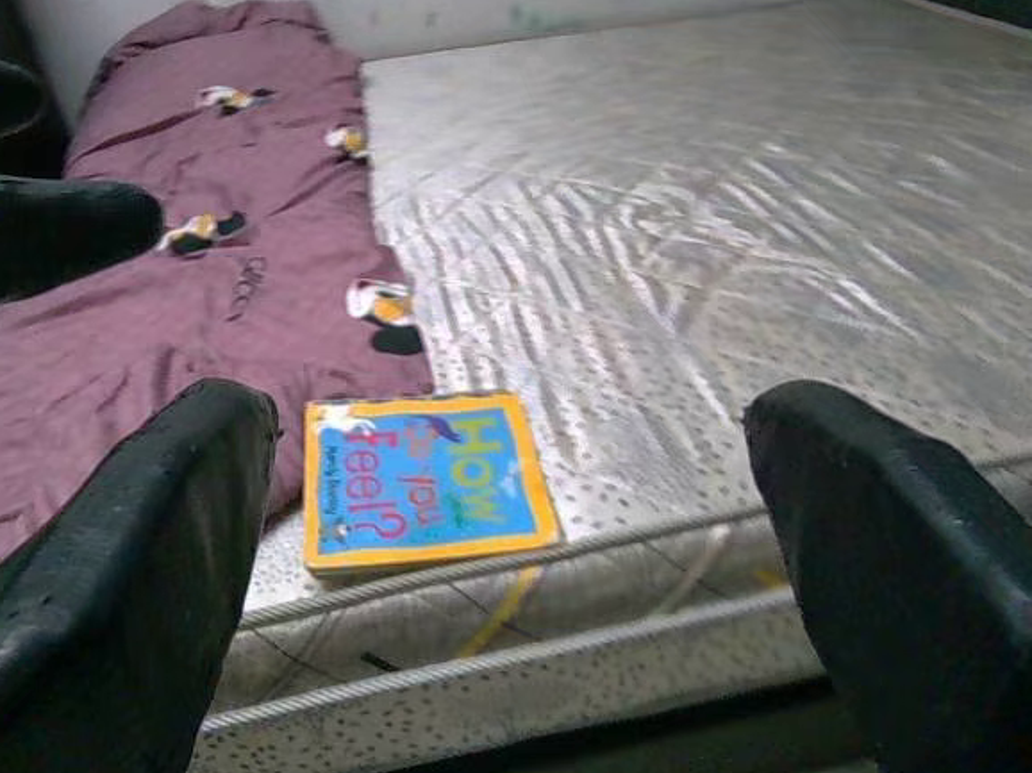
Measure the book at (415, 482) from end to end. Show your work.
Real span ≈ 18.5 cm
Edge pixels: (304, 488), (543, 476)
Span in pixels = √((543 − 304)² + (488 − 476)²) = 239 px
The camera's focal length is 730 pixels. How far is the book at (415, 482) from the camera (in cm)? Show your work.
Depth = focal length × real span / span in pixels = 730 × 18.5 / 239 = 56.5 cm
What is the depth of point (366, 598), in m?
0.505
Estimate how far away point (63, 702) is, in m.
0.055
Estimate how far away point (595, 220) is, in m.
0.907
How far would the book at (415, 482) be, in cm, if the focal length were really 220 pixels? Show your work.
Depth = focal length × real span / span in pixels = 220 × 18.5 / 239 = 17.0 cm
